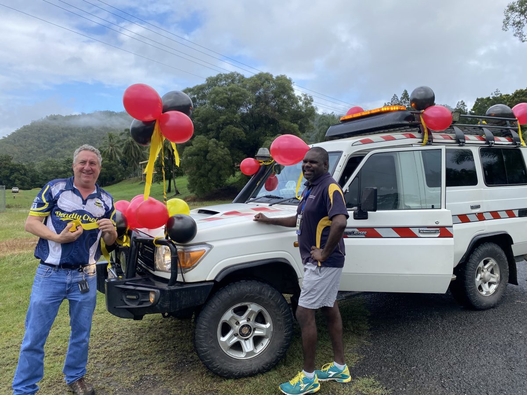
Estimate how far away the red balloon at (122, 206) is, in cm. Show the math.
Edges: (114, 202), (127, 208)
True size ≈ 14.0 cm
Size in pixels = sqrt((127 - 114)^2 + (208 - 202)^2) = 14 px
Focal length ≈ 360 px
Depth = focal length * true size / size in pixels = 360 * 14.0 / 14 = 360.0 cm
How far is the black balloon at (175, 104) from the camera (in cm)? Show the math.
Edges: (162, 103), (193, 103)
True size ≈ 25.7 cm
Size in pixels = 193 - 162 = 31 px
Depth = focal length * true size / size in pixels = 360 * 25.7 / 31 = 298.5 cm
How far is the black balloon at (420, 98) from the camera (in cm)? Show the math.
Edges: (409, 98), (435, 98)
True size ≈ 29.1 cm
Size in pixels = 435 - 409 = 26 px
Depth = focal length * true size / size in pixels = 360 * 29.1 / 26 = 402.9 cm
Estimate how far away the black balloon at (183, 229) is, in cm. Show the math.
Edges: (166, 229), (197, 229)
True size ≈ 24.3 cm
Size in pixels = 197 - 166 = 31 px
Depth = focal length * true size / size in pixels = 360 * 24.3 / 31 = 282.2 cm
